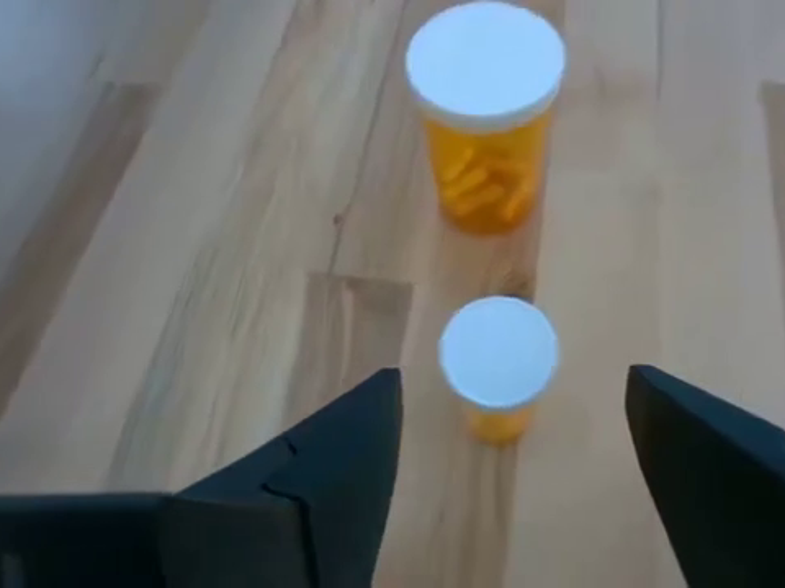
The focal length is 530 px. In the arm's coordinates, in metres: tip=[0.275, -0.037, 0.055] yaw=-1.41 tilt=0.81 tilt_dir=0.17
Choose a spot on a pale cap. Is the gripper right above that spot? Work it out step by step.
Pale cap: pixel (497, 366)
Where the gripper would land: (511, 401)
Offset right in the image ≈ -0.003 m
Offset up in the image ≈ 0.008 m
Image right, in the arm's axes = (cos(yaw), sin(yaw)) = (cos(-1.41), sin(-1.41)) = (0.160, -0.987)
Image up, in the arm's axes = (-sin(yaw), cos(yaw)) = (0.987, 0.160)
Move = offset right × image right + offset up × image up = -0.003 × (0.160, -0.987) + 0.008 × (0.987, 0.160) = (0.007, 0.004) m
New position = tip + move = (0.275, -0.037) + (0.007, 0.004) = (0.282, -0.033) m
Distance to move = √(0.007² + 0.004²) = 0.008 m
Lined up (within 0.02 m)? 0.008 < 0.02, so yes
